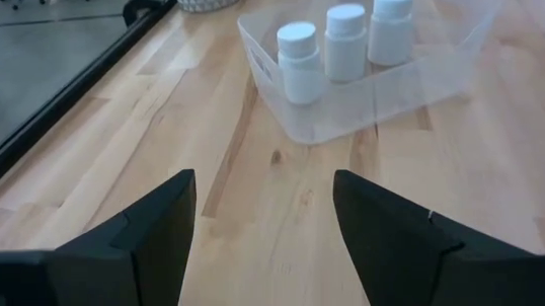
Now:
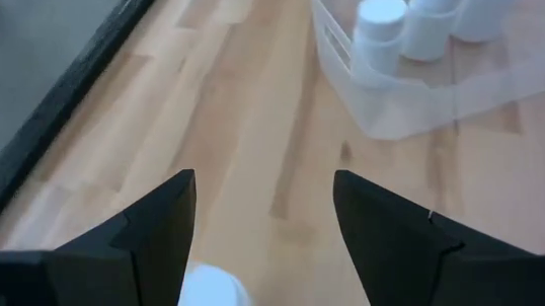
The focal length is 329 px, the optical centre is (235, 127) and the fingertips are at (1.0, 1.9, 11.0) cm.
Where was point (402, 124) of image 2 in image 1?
[327, 128]
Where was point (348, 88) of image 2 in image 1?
[276, 101]
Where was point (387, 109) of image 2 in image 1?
[312, 117]
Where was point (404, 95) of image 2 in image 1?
[327, 102]
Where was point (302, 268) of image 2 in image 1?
[228, 261]
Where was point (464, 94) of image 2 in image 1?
[381, 98]
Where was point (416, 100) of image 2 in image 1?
[338, 105]
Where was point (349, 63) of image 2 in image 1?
[272, 77]
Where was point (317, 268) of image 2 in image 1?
[244, 264]
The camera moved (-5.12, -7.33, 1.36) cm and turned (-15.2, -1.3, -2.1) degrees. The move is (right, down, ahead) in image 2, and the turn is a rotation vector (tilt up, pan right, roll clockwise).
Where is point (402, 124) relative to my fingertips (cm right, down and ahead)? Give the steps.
Match in image 1: (327, 128)
Lens distortion: small
With the camera's turn undone = (327, 128) rotated by (15.2, 1.3, 2.1) degrees = (340, 42)
Disparity in y = 42 − 124 = -82 px
Pixels from centre = 42 − 127 = -85 px
Depth = (focal length × move down − pixels from centre × move ahead) / disparity = (329 × (-7.33) − (-85) × 1.36) / (-82) = (-2411.57 − (-115.6)) / (-82) = -2295.97 / (-82) = 28.0 cm
Right of the camera = (x − centre x) × depth / focal length = (402 − 235) × 28.0 / 329 = 14.2 cm
Down from the camera = (y − centre y) × depth / focal length = (124 − 127) × 28.0 / 329 = -0.3 cm
Offset = (right, down, depth) − fingertips = (14.2, -0.3, 28.0) − (1.0, 1.9, 11.0) = (13.2, -2.2, 17.0) cm
Would closing now pinch that exact spot? no
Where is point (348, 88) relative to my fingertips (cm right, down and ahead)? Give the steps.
Match in image 1: (276, 101)
Lens distortion: small
With the camera's turn undone = (276, 101) rotated by (15.2, 1.3, 2.1) degrees = (289, 11)
Disparity in y = 11 − 88 = -77 px
Pixels from centre = 11 − 127 = -116 px
Depth = (focal length × move down − pixels from centre × move ahead) / disparity = (329 × (-7.33) − (-116) × 1.36) / (-77) = (-2411.57 − (-157.76)) / (-77) = -2253.81 / (-77) = 29.3 cm
Right of the camera = (x − centre x) × depth / focal length = (348 − 235) × 29.3 / 329 = 10.1 cm
Down from the camera = (y − centre y) × depth / focal length = (88 − 127) × 29.3 / 329 = -3.5 cm
Offset = (right, down, depth) − fingertips = (10.1, -3.5, 29.3) − (1.0, 1.9, 11.0) = (9.1, -5.4, 18.3) cm
Would closing now pinch that exact spot? no
